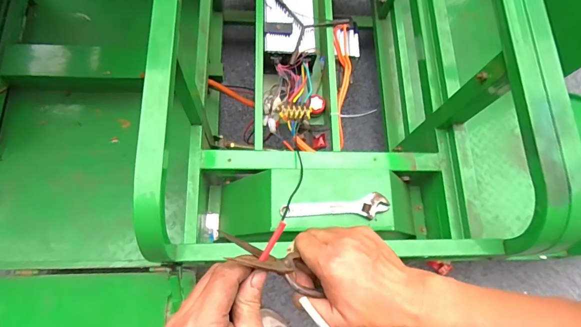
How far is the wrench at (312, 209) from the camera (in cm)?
79.4
